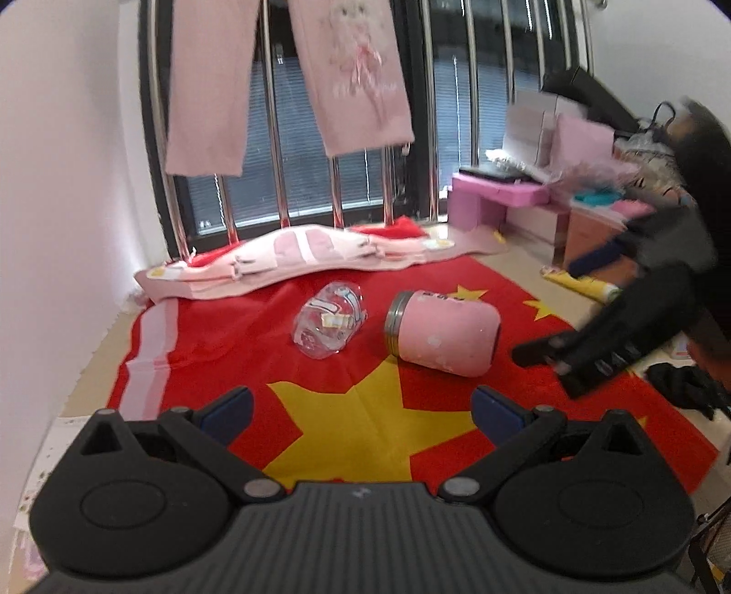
Prompt: Depth to the point at <401, 207>, please.
1: 92.2 cm 2: 412.6 cm 3: 195.0 cm
Response: 1

Prompt: Is distance camera to the point at <353, 469> smaller than 20 cm?
1: Yes 2: No
Response: 2

Prompt: closer one? the point at <186, 439> / the point at <269, 213>
1: the point at <269, 213> 2: the point at <186, 439>
Response: 2

Prompt: Estimate the camera's range to the point at <170, 443>.
1: 17.1 cm 2: 7.8 cm
Response: 2

Prompt: Need depth of the point at <464, 130> from the camera.
1: 85.0 cm 2: 43.0 cm
Response: 1

Prompt: Say the depth of the point at <624, 242>.
1: 36.3 cm 2: 9.8 cm 3: 5.1 cm 4: 18.9 cm
Response: 4

